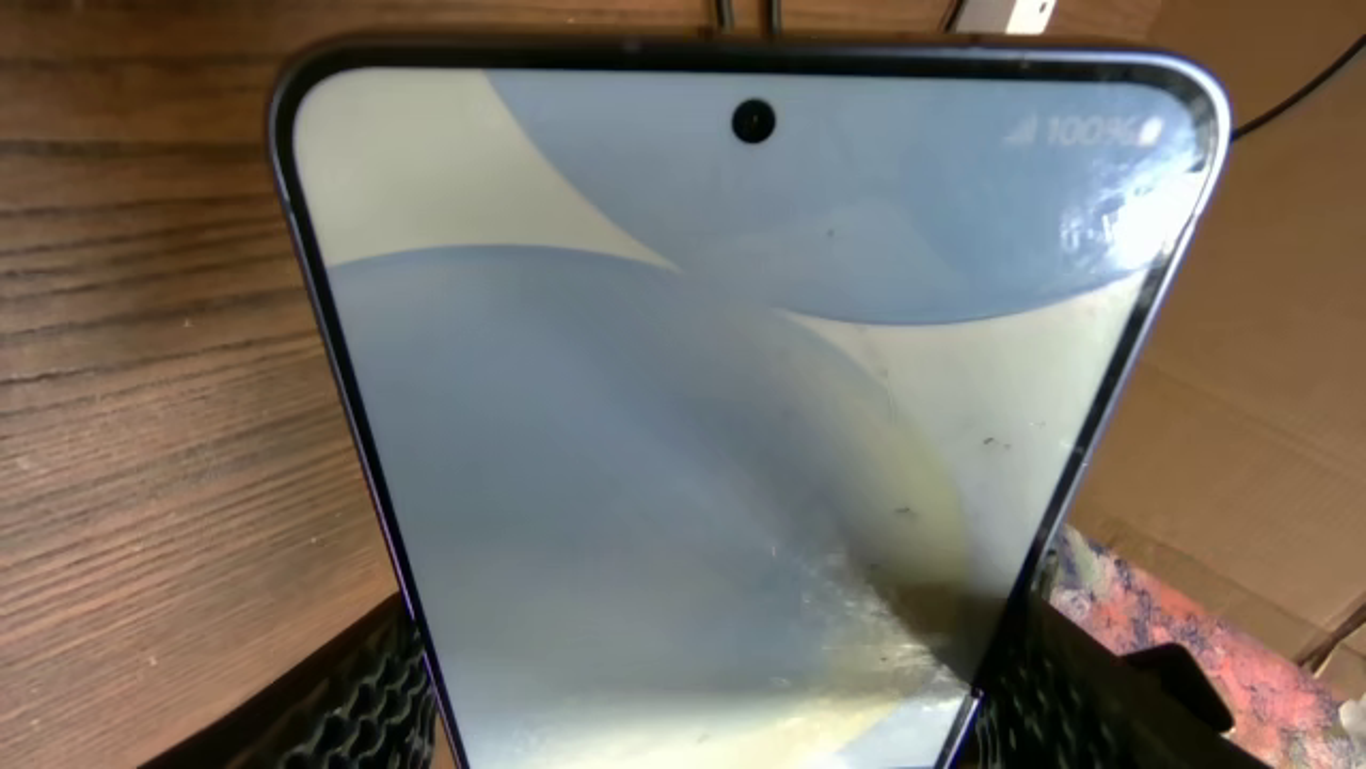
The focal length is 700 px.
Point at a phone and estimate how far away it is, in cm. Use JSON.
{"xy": [737, 285], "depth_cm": 6.2}
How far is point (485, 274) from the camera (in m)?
0.061
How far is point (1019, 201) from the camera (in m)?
0.058
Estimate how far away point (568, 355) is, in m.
0.066
